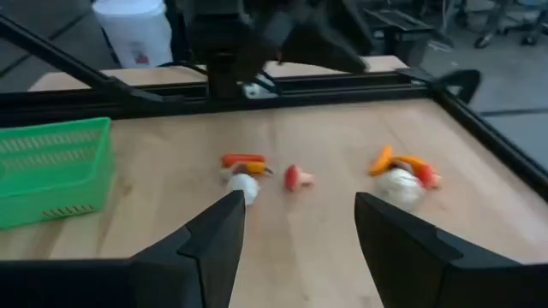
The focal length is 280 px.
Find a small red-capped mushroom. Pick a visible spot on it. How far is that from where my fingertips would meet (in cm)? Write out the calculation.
Where the fingertips would meet: pixel (303, 202), depth ≈ 10.9 cm
Small red-capped mushroom: pixel (300, 179), depth ≈ 32.3 cm
Ahead = object depth - fingertip depth = 32.3 - 10.9 = 21.4 cm
Right of the fingertips ≈ 1.7 cm
Down from the fingertips ≈ 1.0 cm
Distance = √(ahead² + right² + down²) = √(21.4² + 1.7² + 1.0²) = 21.5 cm
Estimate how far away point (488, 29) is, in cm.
300.7
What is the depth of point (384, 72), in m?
0.516
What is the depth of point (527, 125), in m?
1.891
